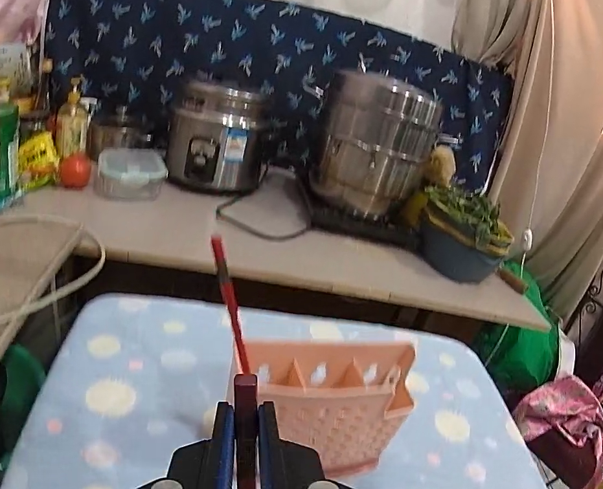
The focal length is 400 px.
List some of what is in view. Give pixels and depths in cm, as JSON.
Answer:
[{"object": "dark red chopstick", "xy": [246, 407], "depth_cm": 11.2}]

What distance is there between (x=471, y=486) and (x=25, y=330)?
2.603 feet

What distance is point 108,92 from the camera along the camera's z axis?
1053 millimetres

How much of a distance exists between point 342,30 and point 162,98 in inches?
22.18

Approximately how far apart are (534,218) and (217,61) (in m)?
1.132

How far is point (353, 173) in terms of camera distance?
0.870 metres

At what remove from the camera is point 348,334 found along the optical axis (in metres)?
0.634

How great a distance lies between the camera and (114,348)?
47.0cm

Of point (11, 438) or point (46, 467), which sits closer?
point (46, 467)

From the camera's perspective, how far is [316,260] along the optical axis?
2.520 feet

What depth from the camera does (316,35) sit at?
1040mm

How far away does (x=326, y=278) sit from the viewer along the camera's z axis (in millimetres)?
720

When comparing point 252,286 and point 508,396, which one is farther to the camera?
point 508,396

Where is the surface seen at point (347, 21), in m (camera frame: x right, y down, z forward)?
(0.153, -0.657, 1.030)

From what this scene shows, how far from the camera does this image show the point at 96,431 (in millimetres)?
350

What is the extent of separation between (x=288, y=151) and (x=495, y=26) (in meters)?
0.843

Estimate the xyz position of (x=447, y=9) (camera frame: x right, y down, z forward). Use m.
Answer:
(0.529, -0.831, 1.147)

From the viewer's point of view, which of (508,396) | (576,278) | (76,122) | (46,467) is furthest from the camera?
(576,278)
